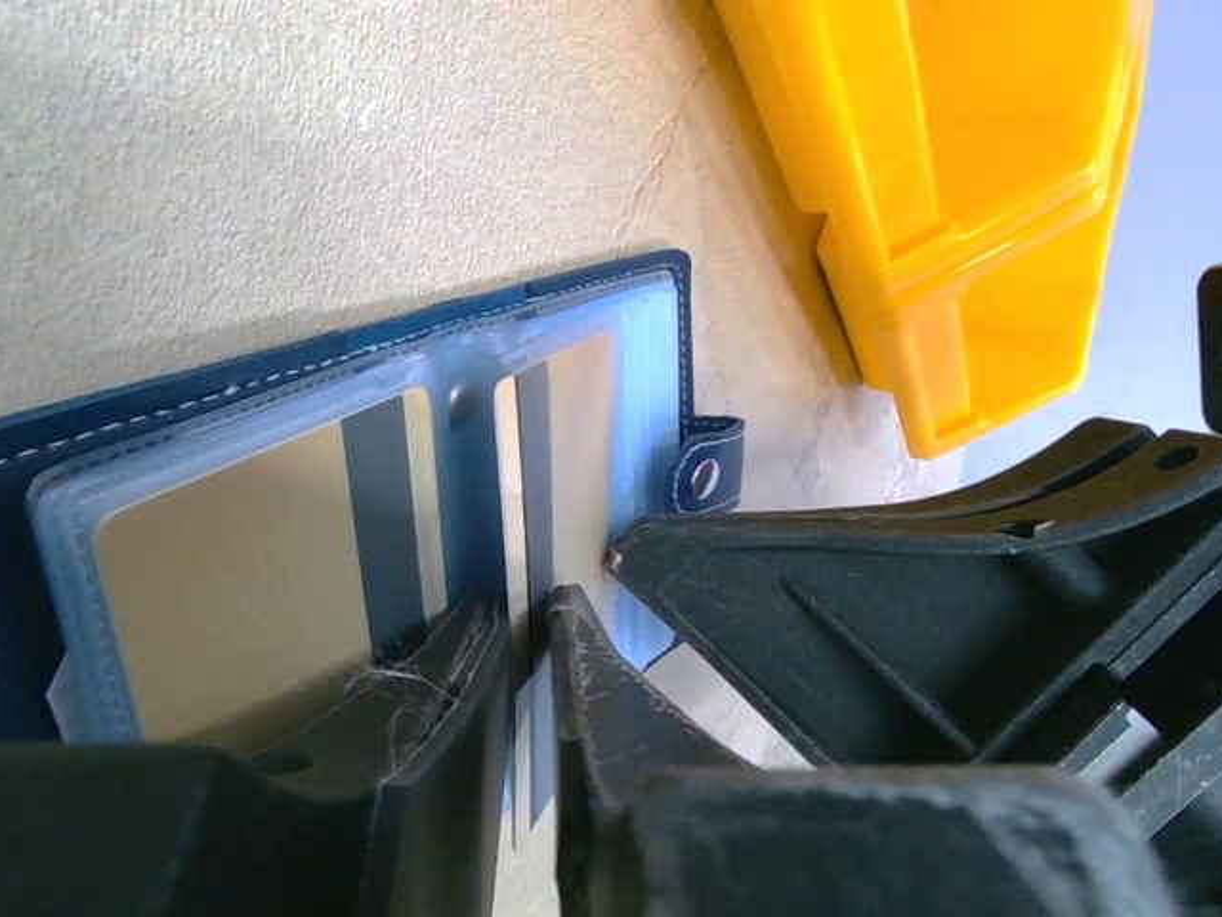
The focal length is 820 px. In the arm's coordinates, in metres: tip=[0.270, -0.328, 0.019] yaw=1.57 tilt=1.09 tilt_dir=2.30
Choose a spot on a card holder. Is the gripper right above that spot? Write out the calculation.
Card holder: at (403, 371)
Going straight down, the gripper lands at: (508, 600)
Error right in the picture ~ -0.024 m
Error up in the picture ~ 0.043 m
Picture right, in the arm's axes = (cos(yaw), sin(yaw)) = (cos(1.57), sin(1.57)) = (0.001, 1.000)
Picture up, in the arm's axes = (-sin(yaw), cos(yaw)) = (-1.000, 0.001)
Move = error right * picture right + error up * picture up = -0.024 * (0.001, 1.000) + 0.043 * (-1.000, 0.001) = (-0.043, -0.024) m
Target = tip + move = (0.270, -0.328) + (-0.043, -0.024) = (0.227, -0.352) m
Length of the move = sqrt((-0.043)**2 + (-0.024)**2) = 0.049 m
Lined up (within 0.02 m)? 0.049 >= 0.02, so no
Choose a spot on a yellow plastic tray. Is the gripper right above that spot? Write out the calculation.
Yellow plastic tray: at (948, 106)
Going straight down, the gripper lands at: (508, 600)
Error right in the picture ~ 0.161 m
Error up in the picture ~ 0.111 m
Picture right, in the arm's axes = (cos(yaw), sin(yaw)) = (cos(1.57), sin(1.57)) = (0.001, 1.000)
Picture up, in the arm's axes = (-sin(yaw), cos(yaw)) = (-1.000, 0.001)
Move = error right * picture right + error up * picture up = 0.161 * (0.001, 1.000) + 0.111 * (-1.000, 0.001) = (-0.111, 0.161) m
Target = tip + move = (0.270, -0.328) + (-0.111, 0.161) = (0.159, -0.167) m
Length of the move = sqrt((-0.111)**2 + 0.161**2) = 0.196 m
Lined up (within 0.02 m)? 0.196 >= 0.02, so no
